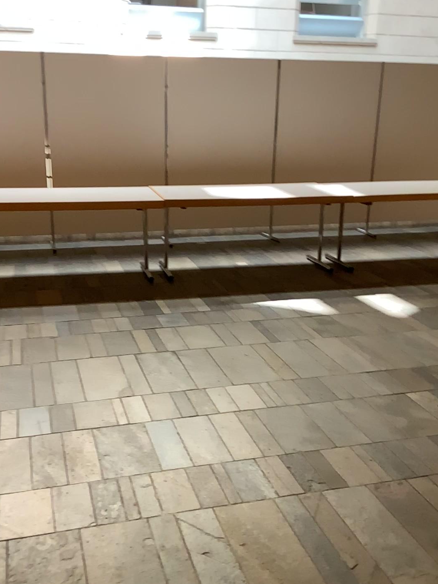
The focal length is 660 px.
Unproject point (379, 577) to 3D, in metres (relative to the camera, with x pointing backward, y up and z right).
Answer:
(-2.20, -0.95, 0.53)

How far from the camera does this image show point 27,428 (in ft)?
10.3

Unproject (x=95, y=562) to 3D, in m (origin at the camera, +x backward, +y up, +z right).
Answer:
(-2.25, -0.93, -0.42)

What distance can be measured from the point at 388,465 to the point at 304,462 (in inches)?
14.3

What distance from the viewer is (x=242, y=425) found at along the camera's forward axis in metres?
3.23

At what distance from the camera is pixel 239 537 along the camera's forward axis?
240 cm

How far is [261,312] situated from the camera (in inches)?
193

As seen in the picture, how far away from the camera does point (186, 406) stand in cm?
342

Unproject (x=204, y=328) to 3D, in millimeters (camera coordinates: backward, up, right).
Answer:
(-4553, -253, -97)

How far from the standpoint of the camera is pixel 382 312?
4.94m

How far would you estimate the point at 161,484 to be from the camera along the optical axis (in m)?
2.72

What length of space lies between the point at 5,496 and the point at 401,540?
1.51 meters

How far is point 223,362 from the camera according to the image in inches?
156

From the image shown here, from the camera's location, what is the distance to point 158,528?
2441 mm

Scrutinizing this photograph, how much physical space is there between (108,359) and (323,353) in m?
1.33
